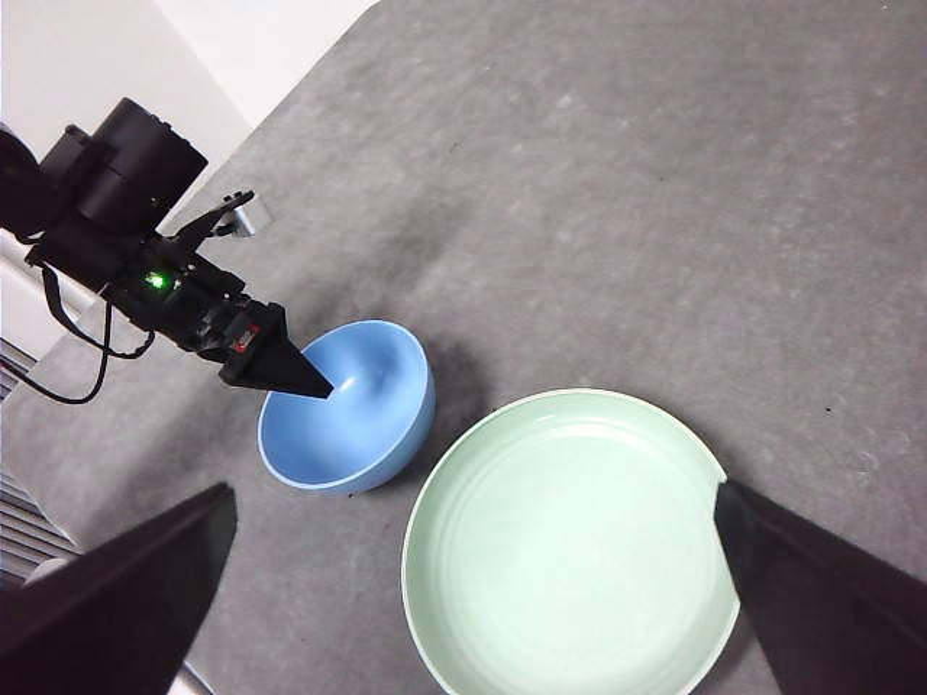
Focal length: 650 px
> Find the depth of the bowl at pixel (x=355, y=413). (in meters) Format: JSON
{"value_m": 0.501}
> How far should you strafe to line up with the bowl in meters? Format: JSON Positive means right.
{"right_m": -0.092}
